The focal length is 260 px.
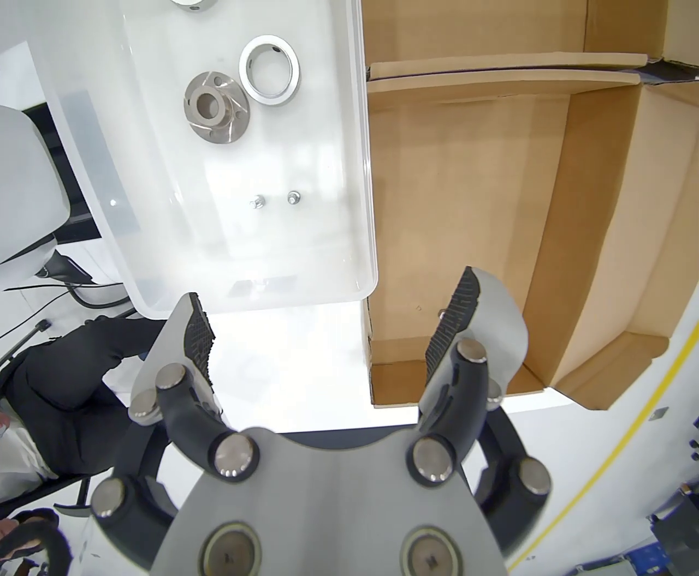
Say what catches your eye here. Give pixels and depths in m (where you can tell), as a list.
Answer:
- ring [270,76]
- cardboard box [463,191]: 0.261 m
- clear tray [365,162]

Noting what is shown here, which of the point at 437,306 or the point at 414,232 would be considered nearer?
the point at 414,232

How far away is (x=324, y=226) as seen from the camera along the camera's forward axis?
0.277 m

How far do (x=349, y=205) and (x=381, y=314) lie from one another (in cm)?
14.0

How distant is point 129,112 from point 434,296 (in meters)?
0.363

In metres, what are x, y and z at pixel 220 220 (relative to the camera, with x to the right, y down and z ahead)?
(-0.122, -0.062, 0.278)

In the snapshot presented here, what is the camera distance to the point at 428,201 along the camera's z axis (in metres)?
0.265

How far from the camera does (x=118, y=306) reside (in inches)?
42.76

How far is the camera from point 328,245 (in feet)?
0.939

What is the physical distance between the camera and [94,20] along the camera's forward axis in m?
0.184

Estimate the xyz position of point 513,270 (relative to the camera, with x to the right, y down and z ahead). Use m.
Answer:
(0.209, -0.009, 0.299)

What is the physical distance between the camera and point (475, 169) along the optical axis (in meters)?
0.251

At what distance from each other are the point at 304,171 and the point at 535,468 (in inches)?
10.15

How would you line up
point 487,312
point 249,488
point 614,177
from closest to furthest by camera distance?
point 249,488 → point 487,312 → point 614,177

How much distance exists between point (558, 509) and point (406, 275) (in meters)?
3.512

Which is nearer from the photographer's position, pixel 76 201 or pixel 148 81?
pixel 148 81

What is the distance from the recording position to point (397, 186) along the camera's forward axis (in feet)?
0.851

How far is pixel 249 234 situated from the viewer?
0.933 feet
